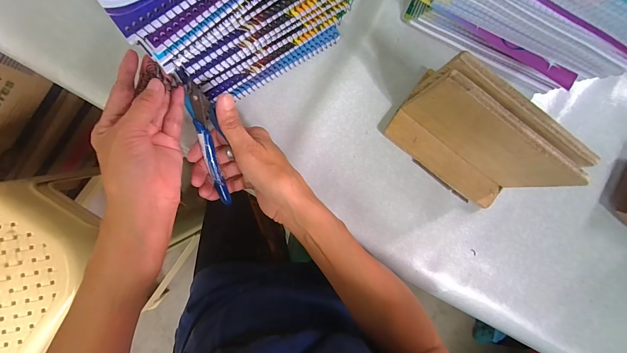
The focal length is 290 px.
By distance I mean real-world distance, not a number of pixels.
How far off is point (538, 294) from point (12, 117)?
95.7cm

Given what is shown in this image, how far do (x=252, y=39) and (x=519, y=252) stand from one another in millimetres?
403

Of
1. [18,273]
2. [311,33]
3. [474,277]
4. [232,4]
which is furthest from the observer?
[18,273]

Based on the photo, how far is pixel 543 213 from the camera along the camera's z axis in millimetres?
375

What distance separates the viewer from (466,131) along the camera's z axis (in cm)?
30.1

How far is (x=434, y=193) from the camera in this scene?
0.361 metres

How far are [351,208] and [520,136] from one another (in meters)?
0.179

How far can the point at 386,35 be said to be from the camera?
0.359 metres

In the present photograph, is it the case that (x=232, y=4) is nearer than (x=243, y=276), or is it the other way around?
(x=232, y=4)

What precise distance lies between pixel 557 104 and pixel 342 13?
0.307m

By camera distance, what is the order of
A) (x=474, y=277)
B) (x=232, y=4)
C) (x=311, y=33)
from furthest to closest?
(x=474, y=277) > (x=311, y=33) > (x=232, y=4)

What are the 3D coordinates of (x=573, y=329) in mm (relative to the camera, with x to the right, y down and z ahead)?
(335, 198, 378)

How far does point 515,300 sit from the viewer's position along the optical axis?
1.212ft

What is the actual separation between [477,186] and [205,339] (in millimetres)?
390

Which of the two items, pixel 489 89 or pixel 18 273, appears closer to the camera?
pixel 489 89

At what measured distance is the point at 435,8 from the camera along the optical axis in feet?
1.015

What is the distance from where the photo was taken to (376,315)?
303mm

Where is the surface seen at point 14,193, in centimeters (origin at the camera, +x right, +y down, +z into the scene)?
(-50.7, 2.9, 49.7)

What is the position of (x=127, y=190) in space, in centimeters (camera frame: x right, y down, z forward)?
(-14.8, 1.1, 23.3)

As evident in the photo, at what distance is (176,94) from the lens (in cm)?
28.2

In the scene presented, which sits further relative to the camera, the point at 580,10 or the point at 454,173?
the point at 454,173

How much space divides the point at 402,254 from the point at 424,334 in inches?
3.37

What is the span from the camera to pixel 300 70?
1.139ft
